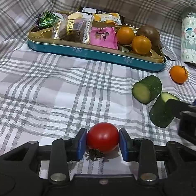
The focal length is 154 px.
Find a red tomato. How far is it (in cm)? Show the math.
Location: (102, 137)
Opposite edges: (98, 150), (108, 122)
Apparent size = √((108 - 98)² + (150 - 122)²) = 30 px
Real size ≈ 2.9 cm
Depth = focal length · real size / apparent size = 154 · 2.9 / 30 = 14.9 cm
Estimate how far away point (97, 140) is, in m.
0.14
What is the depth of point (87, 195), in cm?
5.0
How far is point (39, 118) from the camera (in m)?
0.17
